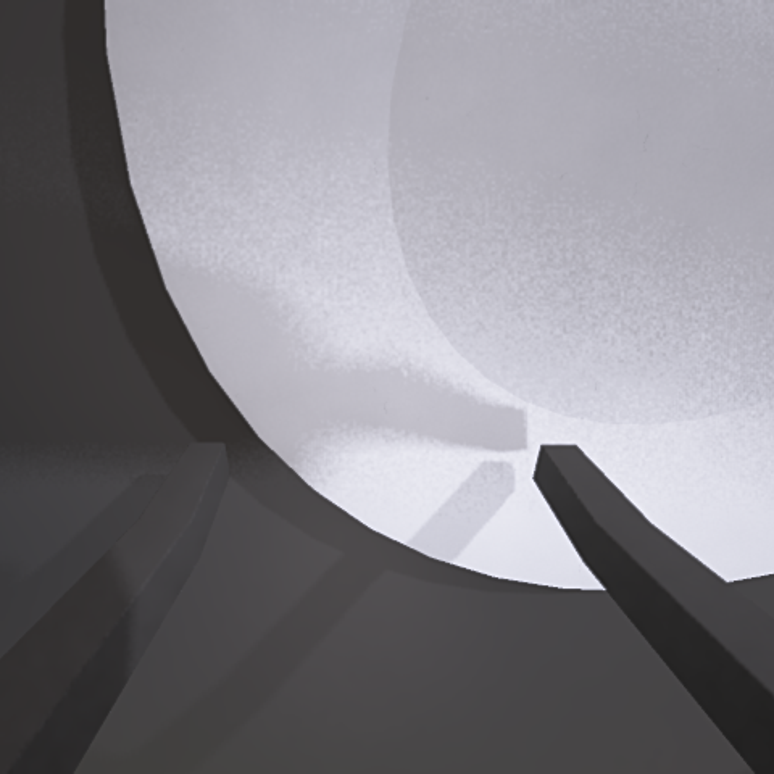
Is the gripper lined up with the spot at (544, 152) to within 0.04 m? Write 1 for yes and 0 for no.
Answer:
0
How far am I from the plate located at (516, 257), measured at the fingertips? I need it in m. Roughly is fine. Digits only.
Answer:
0.06
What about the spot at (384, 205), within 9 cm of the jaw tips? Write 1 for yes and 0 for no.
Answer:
1
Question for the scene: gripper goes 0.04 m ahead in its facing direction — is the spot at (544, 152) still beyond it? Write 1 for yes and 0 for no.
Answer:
0
